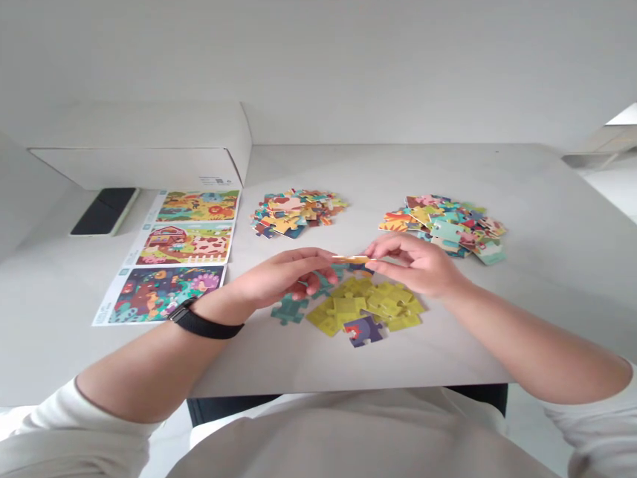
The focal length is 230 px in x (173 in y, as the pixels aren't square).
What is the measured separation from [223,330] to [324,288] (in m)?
0.171

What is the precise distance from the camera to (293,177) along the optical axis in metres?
0.566

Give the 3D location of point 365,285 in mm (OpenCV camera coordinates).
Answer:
(78, 104, 383)

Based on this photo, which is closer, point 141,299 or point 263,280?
point 263,280

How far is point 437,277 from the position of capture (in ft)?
0.906

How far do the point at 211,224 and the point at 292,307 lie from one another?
0.894 ft

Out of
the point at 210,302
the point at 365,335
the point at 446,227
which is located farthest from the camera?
the point at 446,227

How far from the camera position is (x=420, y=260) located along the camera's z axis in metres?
0.287

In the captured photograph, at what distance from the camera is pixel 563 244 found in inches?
17.72

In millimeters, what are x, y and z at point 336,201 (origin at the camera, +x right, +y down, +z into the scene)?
(40, -105, 510)

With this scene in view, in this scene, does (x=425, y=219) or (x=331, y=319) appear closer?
(x=331, y=319)

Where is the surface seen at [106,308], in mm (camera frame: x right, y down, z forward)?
(-334, 146, 361)

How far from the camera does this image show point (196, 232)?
457 millimetres

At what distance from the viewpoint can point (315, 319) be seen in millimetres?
348

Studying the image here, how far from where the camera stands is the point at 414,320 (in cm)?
35.2

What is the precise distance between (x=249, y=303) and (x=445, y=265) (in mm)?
242

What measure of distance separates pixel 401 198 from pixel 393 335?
0.365m

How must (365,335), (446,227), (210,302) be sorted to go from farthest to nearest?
(446,227) > (365,335) > (210,302)

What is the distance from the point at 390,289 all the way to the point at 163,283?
37.6cm

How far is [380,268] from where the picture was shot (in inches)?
11.63

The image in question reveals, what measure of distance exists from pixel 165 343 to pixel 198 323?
41 mm

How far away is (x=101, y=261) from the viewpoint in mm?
447
